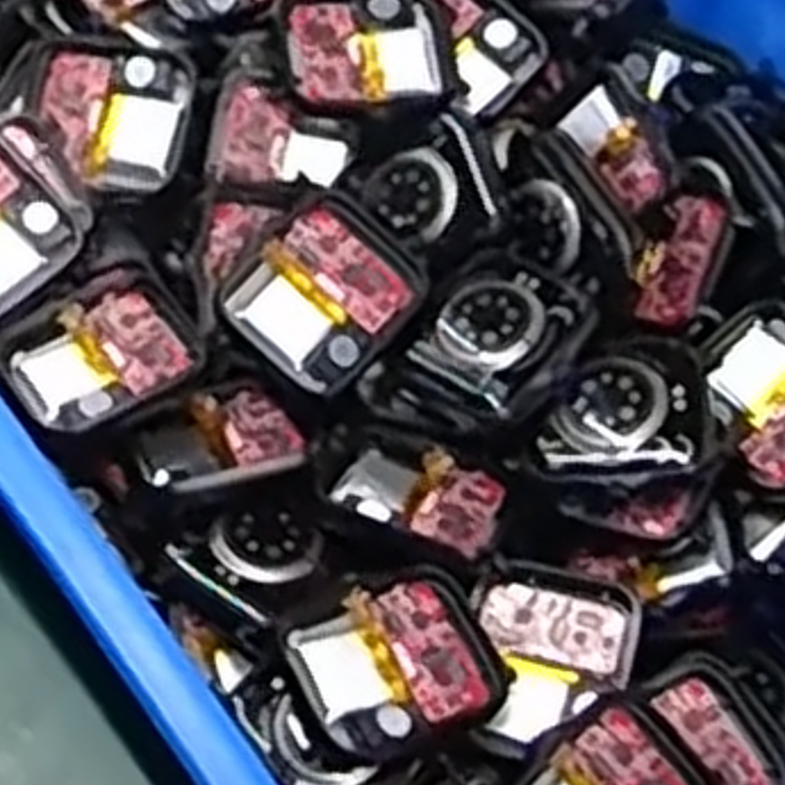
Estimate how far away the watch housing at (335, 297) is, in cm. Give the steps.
Opposite edges: (383, 230), (265, 362)
Actual size ≈ 4.0 cm
Size in the image = √((383 - 265)² + (362 - 230)²) = 177 px
Focal length ≈ 1630 px
Depth = focal length × actual size / size in the image = 1630 × 4.0 / 177 = 36.8 cm
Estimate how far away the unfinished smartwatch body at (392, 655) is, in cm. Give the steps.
Opposite edges: (312, 721), (479, 629)
Actual size ≈ 3.9 cm
Size in the image = √((479 - 312)² + (721 - 629)²) = 191 px
Depth = focal length × actual size / size in the image = 1630 × 3.9 / 191 = 33.3 cm
